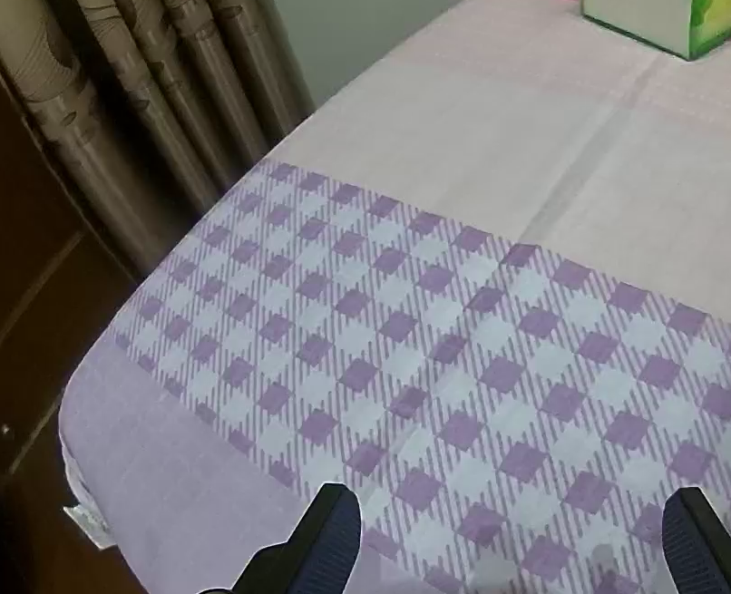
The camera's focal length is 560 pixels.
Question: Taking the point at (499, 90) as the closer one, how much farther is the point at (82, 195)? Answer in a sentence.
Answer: Seen from the camera, the point at (82, 195) lies further off than the point at (499, 90) by about 50.0 cm.

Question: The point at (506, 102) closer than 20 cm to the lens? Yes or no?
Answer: no

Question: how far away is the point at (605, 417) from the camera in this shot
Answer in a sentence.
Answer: The depth of the point at (605, 417) is 17.9 cm.

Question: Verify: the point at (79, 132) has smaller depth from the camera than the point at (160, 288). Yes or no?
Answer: no

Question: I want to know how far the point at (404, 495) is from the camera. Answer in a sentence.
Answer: The z-distance from the camera to the point at (404, 495) is 18.8 cm.

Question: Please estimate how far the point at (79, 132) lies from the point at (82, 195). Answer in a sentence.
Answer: distance from the point at (79, 132) to the point at (82, 195) is roughly 12.0 cm

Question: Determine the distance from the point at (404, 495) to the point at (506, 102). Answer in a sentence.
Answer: The direct distance between the point at (404, 495) and the point at (506, 102) works out to 22.6 cm.

